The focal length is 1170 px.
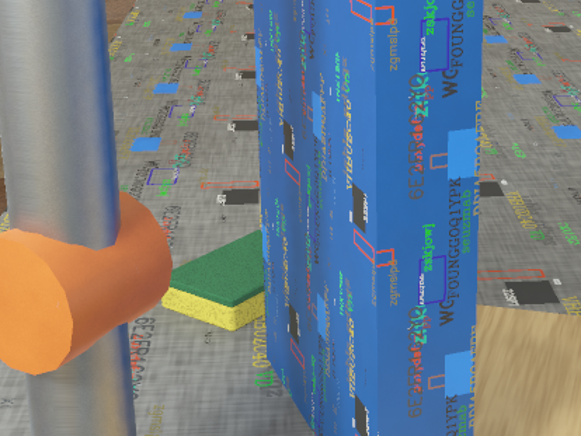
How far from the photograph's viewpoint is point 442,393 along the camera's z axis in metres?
0.557

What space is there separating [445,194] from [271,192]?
181mm

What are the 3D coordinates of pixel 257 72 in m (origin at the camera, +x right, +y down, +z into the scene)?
(-0.019, -0.085, 0.677)

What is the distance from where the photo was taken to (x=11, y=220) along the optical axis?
48.8 cm

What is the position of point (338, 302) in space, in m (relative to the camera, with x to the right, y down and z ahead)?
(0.024, 0.042, 0.585)

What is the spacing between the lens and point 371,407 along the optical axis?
1.831ft

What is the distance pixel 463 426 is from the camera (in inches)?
22.36

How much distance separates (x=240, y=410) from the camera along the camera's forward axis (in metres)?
0.693

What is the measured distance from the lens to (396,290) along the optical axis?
1.739 ft

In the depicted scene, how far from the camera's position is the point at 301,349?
666mm

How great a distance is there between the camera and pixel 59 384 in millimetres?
504

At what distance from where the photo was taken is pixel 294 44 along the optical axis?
1.965 feet

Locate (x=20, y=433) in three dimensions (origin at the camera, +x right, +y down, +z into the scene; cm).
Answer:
(-15.2, 12.1, 67.9)

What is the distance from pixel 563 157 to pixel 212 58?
1.853ft
